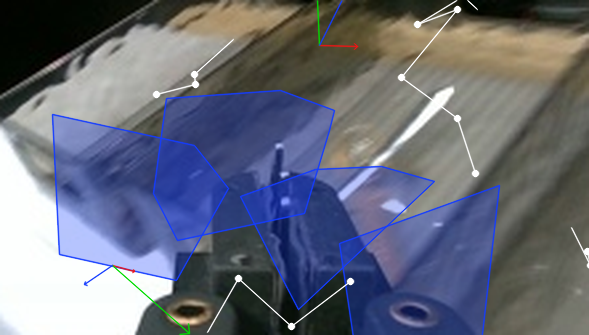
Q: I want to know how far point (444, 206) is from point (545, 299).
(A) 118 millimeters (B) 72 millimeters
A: B
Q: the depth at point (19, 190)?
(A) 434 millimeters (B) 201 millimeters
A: A
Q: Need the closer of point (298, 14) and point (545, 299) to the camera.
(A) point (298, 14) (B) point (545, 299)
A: B
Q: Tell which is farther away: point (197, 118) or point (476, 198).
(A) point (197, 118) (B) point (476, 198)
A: A
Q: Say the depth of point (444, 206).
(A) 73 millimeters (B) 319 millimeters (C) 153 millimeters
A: B
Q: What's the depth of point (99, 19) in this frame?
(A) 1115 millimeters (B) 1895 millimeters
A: A
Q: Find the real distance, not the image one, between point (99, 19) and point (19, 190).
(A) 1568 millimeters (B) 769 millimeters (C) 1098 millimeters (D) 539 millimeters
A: B
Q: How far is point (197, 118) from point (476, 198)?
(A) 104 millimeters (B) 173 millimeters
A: B
